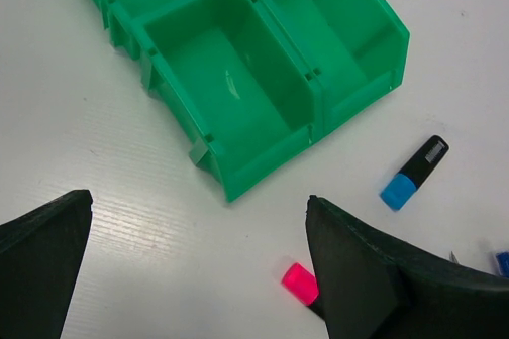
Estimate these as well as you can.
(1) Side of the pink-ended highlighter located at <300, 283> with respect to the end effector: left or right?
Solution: Right.
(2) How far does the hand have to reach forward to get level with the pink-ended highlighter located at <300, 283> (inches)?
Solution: Roughly 2.6 inches.
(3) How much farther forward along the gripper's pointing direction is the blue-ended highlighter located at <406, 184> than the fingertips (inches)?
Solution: Roughly 6.5 inches.
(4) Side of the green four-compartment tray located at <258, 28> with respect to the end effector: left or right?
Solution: Right.
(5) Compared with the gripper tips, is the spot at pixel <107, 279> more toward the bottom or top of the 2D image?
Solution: Bottom.
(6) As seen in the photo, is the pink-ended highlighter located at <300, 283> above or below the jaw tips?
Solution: Below.
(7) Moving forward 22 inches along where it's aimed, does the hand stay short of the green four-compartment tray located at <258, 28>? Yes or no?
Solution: No.
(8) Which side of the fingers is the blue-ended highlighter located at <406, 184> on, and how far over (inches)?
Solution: Right: 8.3 inches.
